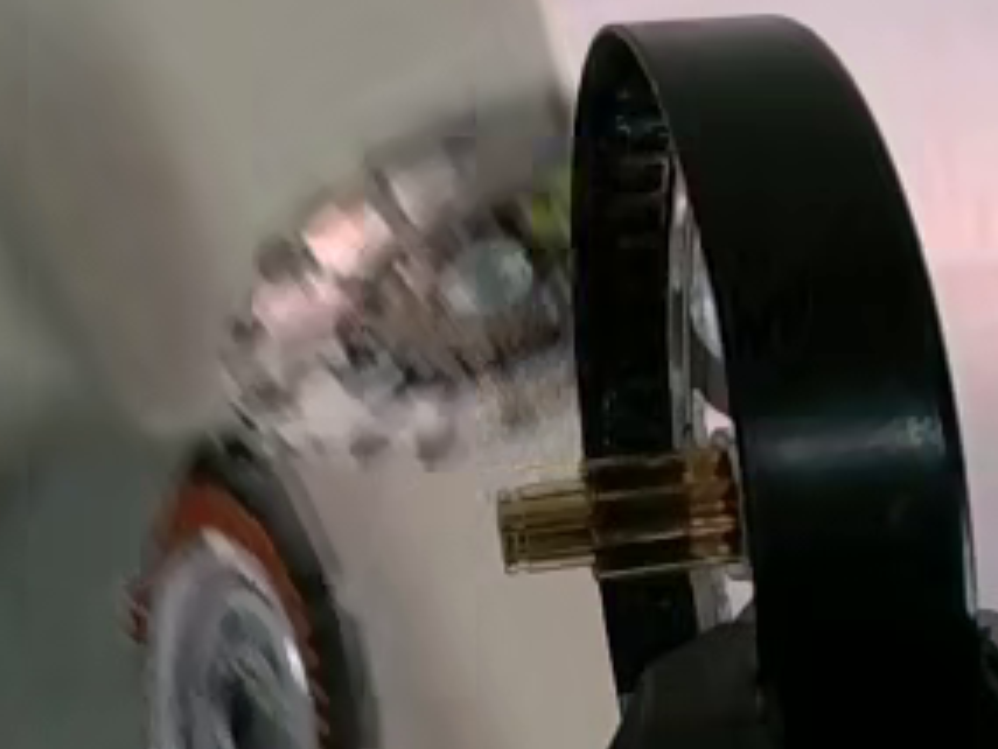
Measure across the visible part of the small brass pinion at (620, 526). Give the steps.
Actual size ≈ 1.1 cm
Endpoints: (611, 459), (628, 580)
Size in pixels = √((628 − 611)² + (580 − 459)²) = 122 px
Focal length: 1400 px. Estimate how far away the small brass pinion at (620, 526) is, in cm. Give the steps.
Distance = focal length × actual size ÷ size in pixels = 1400 × 1.1 ÷ 122 = 12.6 cm
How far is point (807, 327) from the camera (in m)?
0.090
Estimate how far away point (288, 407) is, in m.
0.240
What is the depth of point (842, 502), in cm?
8.9
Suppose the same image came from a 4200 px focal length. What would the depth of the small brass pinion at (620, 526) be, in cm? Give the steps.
Distance = focal length × actual size ÷ size in pixels = 4200 × 1.1 ÷ 122 = 37.9 cm
